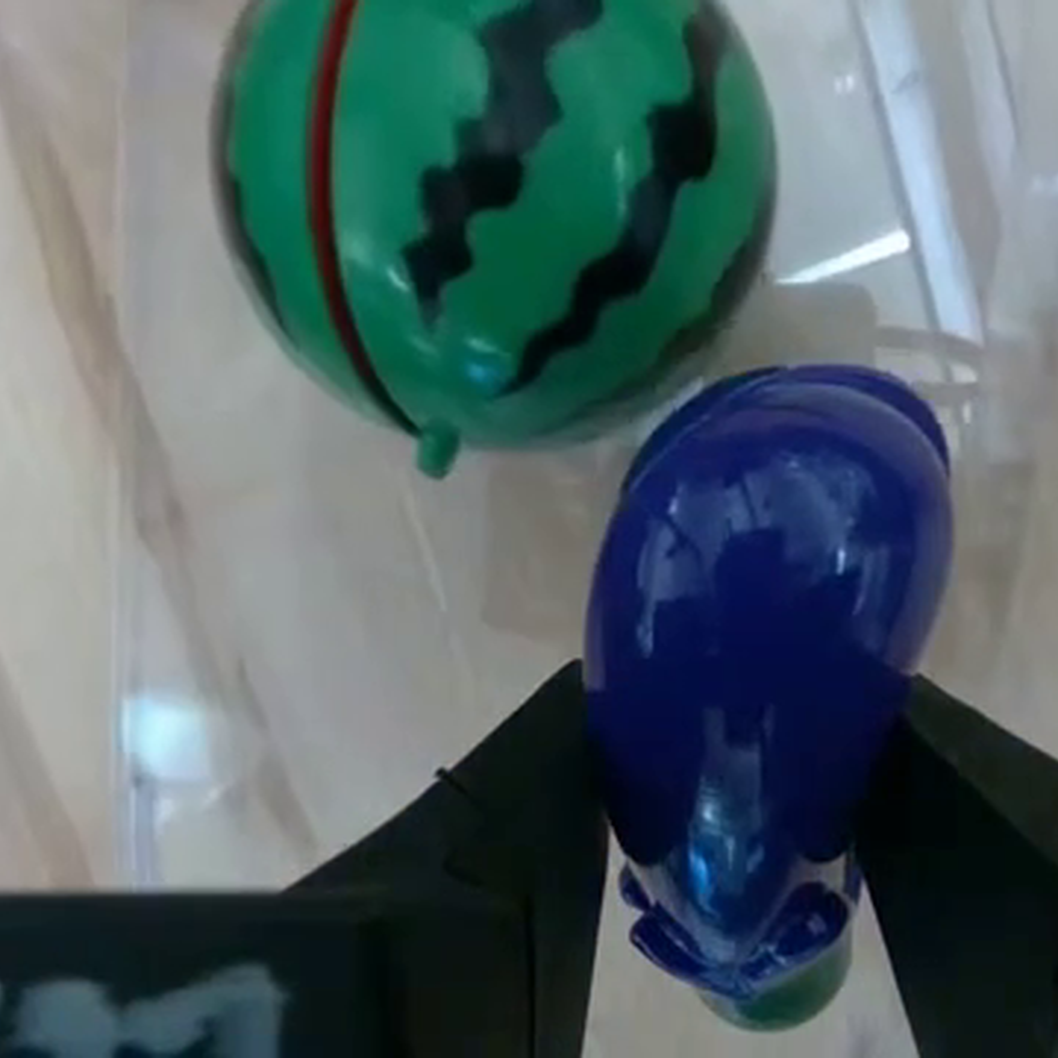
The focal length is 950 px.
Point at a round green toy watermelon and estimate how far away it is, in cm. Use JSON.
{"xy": [495, 166], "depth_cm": 8.7}
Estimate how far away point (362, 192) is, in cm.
9.0
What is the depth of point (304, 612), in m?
0.16
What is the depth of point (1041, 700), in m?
0.15
